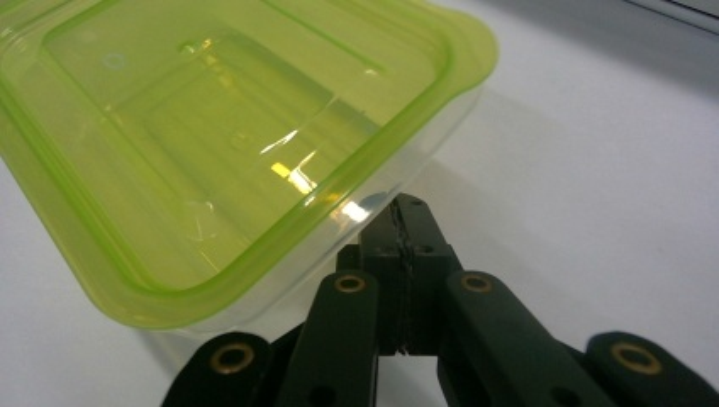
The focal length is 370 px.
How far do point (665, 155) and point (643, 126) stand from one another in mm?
14

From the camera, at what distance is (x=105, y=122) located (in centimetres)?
16.6

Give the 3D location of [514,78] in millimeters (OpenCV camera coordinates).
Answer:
(68, -54, 161)

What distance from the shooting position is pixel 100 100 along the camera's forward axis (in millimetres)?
172

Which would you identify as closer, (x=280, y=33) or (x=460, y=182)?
(x=460, y=182)

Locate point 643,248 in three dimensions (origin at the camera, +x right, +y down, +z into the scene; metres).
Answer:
(0.094, 0.015, 0.121)

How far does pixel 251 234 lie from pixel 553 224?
0.338ft

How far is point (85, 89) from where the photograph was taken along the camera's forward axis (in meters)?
0.177

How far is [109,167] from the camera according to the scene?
150 mm

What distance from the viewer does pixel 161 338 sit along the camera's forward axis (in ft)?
0.351

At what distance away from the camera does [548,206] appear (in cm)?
13.1

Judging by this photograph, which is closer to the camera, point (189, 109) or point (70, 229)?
point (70, 229)

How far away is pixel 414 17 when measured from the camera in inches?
7.07

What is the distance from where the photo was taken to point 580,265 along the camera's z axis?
121 mm

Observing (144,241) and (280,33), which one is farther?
(280,33)

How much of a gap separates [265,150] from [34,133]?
0.367 ft

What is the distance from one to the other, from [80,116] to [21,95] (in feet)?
0.128

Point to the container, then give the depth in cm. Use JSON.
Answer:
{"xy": [212, 128], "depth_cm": 15.8}
